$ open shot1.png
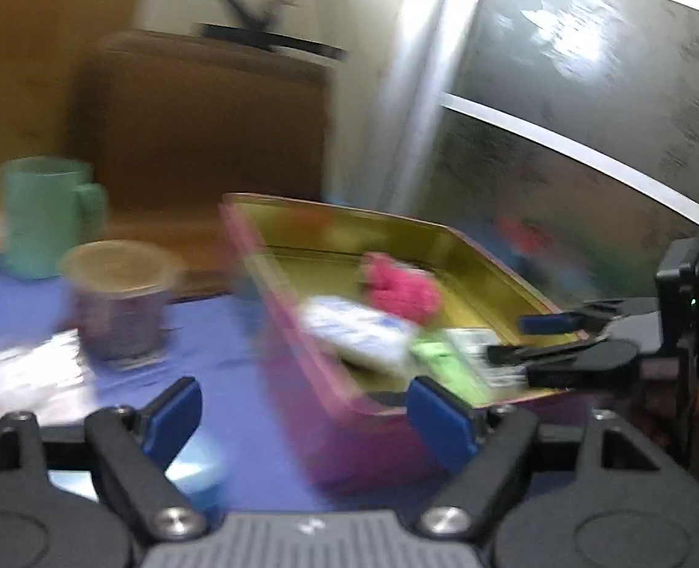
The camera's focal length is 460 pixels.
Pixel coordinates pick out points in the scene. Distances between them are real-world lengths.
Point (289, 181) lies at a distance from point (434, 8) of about 38 centimeters.
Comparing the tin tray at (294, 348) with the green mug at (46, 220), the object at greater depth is the green mug.
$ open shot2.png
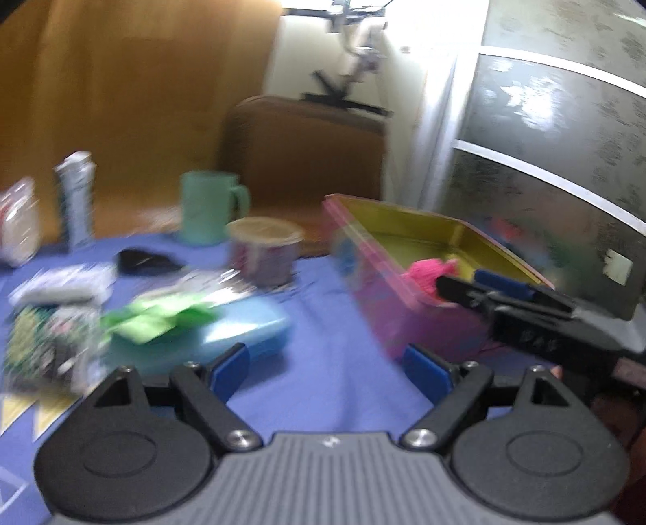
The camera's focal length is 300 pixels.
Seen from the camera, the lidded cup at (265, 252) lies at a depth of 32 centimeters.
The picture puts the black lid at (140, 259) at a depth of 31 centimeters.
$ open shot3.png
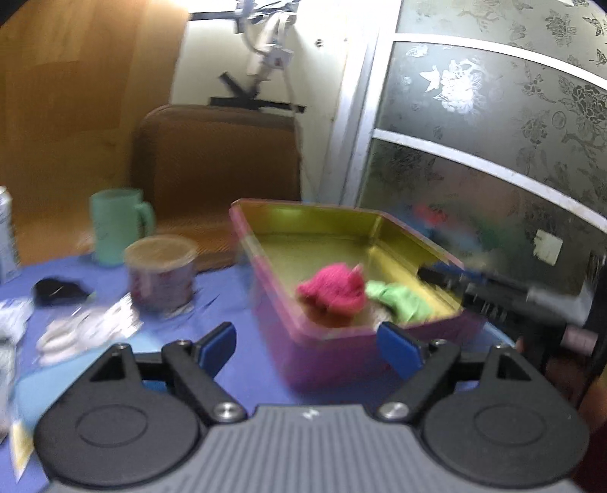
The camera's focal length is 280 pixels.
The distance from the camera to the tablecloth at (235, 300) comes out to 33 centimeters.
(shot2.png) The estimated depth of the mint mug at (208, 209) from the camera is 42 centimeters.
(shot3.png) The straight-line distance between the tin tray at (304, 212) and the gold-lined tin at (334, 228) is 8 centimeters.
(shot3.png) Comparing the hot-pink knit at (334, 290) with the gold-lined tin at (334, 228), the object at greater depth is the gold-lined tin.
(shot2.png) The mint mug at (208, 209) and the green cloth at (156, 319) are 28 centimeters apart.
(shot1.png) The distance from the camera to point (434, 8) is 64 centimeters.
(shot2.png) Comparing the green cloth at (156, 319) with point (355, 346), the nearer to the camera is the green cloth at (156, 319).
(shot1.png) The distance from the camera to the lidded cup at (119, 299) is 28 centimeters.
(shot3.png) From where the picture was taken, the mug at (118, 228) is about 34 centimeters away.
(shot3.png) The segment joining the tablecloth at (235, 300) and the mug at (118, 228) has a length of 22 centimeters.
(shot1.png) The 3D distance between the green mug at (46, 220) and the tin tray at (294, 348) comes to 27 centimeters.
